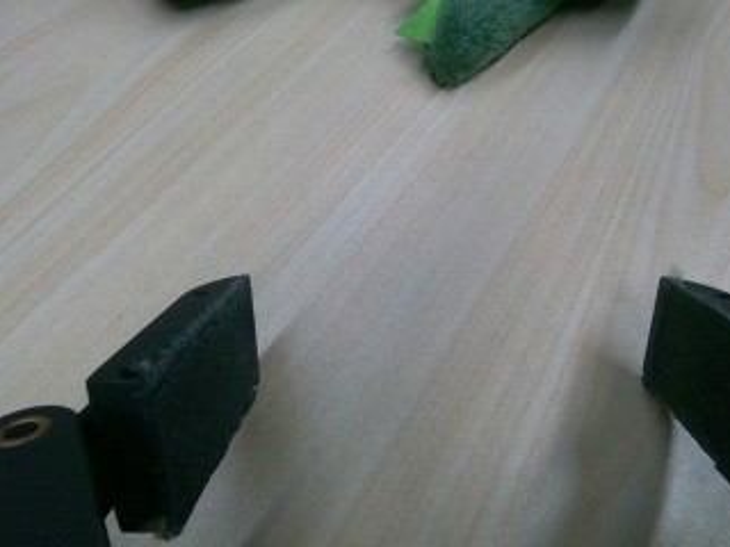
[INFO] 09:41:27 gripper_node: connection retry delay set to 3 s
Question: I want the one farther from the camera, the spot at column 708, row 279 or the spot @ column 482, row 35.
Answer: The spot @ column 482, row 35

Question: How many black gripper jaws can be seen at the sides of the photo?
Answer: Two jaws

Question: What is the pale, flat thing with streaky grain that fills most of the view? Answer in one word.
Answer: Table

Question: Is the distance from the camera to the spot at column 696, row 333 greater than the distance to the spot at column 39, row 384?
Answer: Nope

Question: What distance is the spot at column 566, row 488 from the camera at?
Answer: 9.0 centimeters

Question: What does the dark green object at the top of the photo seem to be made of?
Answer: It seems to be made of a soft, fuzzy fabric like plush.

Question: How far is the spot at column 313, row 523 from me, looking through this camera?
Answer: 9.2 centimeters

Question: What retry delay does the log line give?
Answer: 3 s

